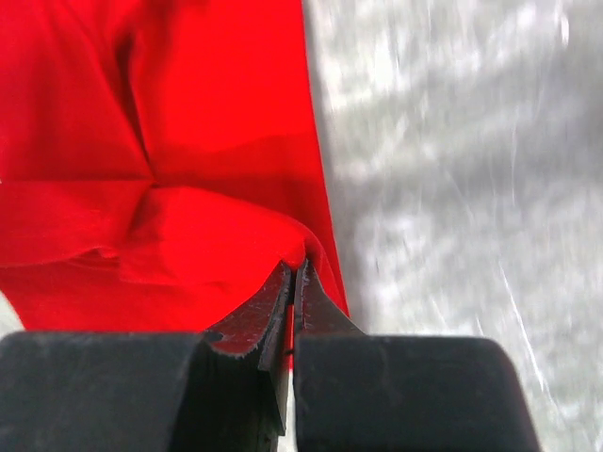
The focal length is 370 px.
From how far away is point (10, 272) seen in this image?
0.822 ft

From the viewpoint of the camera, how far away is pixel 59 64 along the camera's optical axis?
0.208m

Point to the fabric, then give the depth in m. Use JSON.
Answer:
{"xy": [188, 188], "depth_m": 0.213}

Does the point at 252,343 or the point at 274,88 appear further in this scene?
the point at 274,88

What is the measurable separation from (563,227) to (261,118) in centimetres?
17.7

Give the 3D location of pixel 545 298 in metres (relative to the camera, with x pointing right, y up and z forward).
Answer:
(0.138, -0.044, 0.215)

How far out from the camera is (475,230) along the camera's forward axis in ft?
0.689

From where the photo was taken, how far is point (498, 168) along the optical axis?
19.9cm

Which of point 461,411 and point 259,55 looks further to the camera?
point 259,55

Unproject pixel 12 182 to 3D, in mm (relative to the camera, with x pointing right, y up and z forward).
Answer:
(-178, 25, 220)

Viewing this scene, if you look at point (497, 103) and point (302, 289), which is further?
point (497, 103)

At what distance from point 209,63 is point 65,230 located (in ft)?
0.414

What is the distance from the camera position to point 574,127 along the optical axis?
0.188 metres

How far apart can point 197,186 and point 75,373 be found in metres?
0.195

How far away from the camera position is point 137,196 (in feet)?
0.695

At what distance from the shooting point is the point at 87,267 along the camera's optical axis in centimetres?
24.2

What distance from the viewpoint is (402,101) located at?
0.645 feet

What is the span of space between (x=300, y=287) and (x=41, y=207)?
18.2 cm
